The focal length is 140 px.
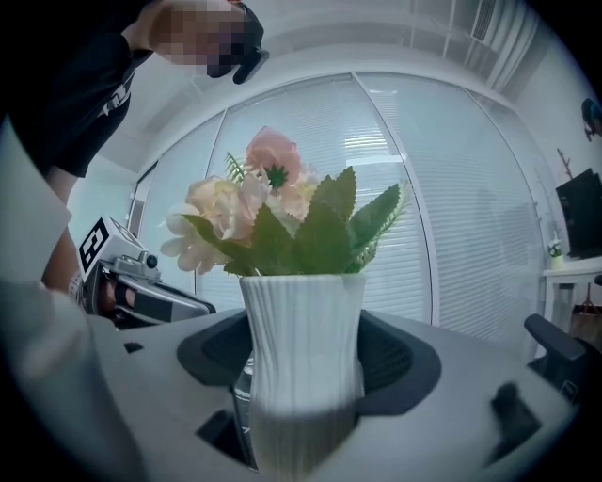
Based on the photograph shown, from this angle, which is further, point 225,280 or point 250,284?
point 225,280

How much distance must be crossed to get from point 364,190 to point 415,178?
22.3 centimetres

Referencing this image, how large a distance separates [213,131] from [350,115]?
1052 millimetres

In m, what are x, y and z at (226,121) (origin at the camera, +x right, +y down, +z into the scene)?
(-0.617, -0.960, 0.877)

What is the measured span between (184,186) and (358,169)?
114.5 cm

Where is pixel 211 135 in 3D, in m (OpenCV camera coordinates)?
(-0.734, -0.846, 0.877)

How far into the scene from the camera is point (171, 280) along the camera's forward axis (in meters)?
0.729

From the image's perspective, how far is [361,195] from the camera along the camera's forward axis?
0.540 meters

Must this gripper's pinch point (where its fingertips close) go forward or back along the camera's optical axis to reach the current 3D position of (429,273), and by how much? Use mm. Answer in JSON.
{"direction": "forward", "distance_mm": 307}

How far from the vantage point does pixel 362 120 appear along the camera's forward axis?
23.25 inches

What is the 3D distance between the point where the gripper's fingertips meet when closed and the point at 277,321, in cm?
5.3

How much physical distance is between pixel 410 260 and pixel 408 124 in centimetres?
69.7

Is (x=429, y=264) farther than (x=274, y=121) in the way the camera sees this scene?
No

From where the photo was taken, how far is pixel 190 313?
0.321 feet

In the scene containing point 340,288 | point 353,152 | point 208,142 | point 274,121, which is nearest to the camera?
point 340,288

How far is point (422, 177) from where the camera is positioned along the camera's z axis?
46.4 cm

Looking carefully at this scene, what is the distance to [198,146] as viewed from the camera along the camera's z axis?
89.9 cm

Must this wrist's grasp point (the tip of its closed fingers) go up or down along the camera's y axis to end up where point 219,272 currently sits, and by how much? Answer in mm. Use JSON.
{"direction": "down", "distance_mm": 111}

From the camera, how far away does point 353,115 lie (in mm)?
613

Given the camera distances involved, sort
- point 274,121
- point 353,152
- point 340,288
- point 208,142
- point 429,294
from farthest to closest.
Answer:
point 208,142
point 274,121
point 353,152
point 429,294
point 340,288

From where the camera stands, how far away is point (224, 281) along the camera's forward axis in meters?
0.628

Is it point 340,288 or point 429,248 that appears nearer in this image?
point 340,288

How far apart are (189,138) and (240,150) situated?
860 mm

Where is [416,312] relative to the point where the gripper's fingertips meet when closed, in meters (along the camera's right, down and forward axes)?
(0.434, 0.217, 0.306)

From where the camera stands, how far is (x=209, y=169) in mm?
787

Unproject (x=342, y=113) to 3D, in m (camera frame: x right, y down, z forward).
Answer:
(0.232, -0.720, 0.634)

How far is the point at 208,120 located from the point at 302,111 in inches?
38.37
